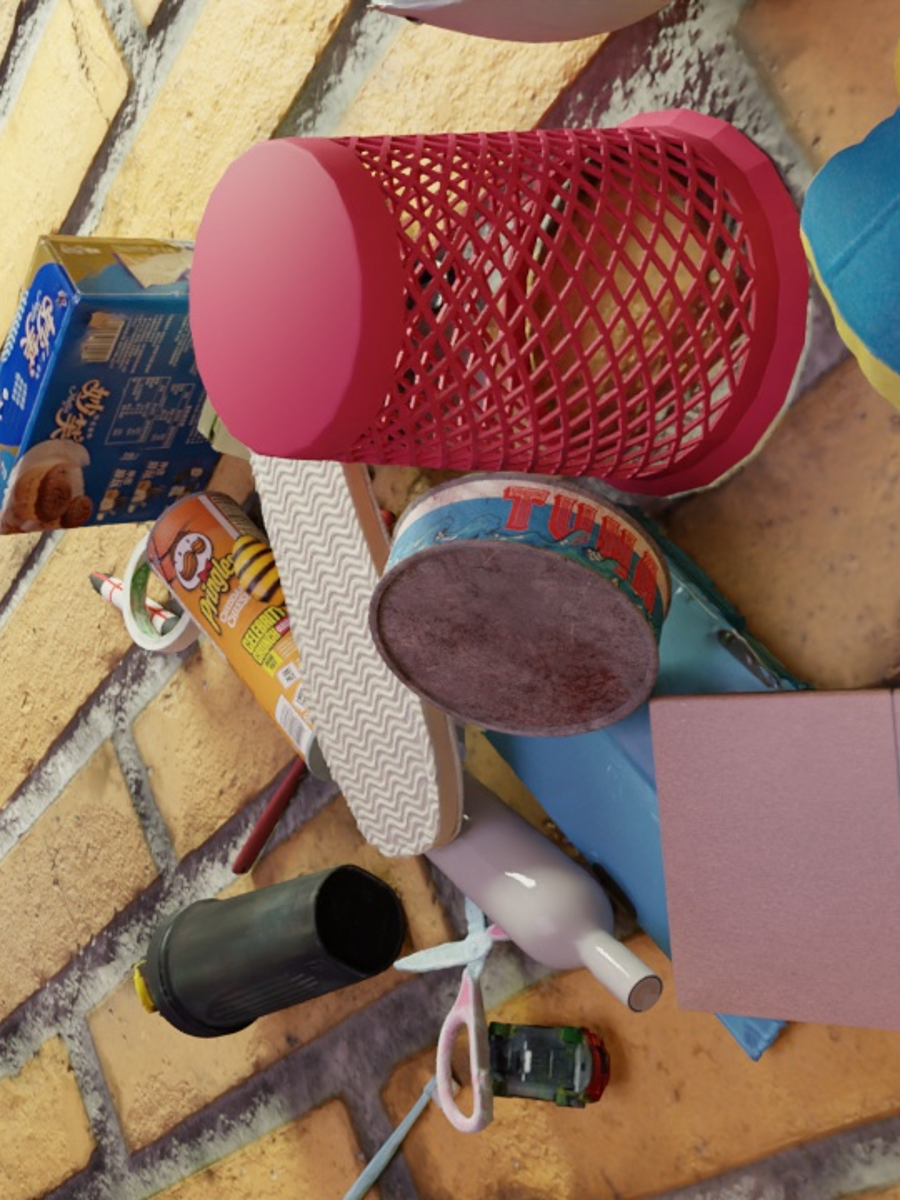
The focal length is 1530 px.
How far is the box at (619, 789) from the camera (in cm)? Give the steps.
Edge pixels: (490, 730), (762, 1053)
Real size across the line of sight ≈ 20.2 cm
Apparent size = √((762 − 490)² + (1053 − 730)²) = 422 px
Depth = focal length × real size ÷ apparent size = 1530 × 20.2 ÷ 422 = 73.2 cm
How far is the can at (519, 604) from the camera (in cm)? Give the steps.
Edge pixels: (372, 600), (671, 600)
Real size across the line of sight ≈ 13.4 cm
Apparent size = 671 − 372 = 299 px
Depth = focal length × real size ÷ apparent size = 1530 × 13.4 ÷ 299 = 68.6 cm
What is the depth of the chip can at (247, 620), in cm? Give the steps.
Edge pixels: (146, 540), (328, 770)
Real size across the line of sight ≈ 18.8 cm
Apparent size = √((328 − 146)² + (770 − 540)²) = 293 px
Depth = focal length × real size ÷ apparent size = 1530 × 18.8 ÷ 293 = 98.2 cm
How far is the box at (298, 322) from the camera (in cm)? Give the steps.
Edge pixels: (299, 233), (299, 459)
Real size across the line of sight ≈ 13.8 cm
Apparent size = 459 − 233 = 226 px
Depth = focal length × real size ÷ apparent size = 1530 × 13.8 ÷ 226 = 93.4 cm
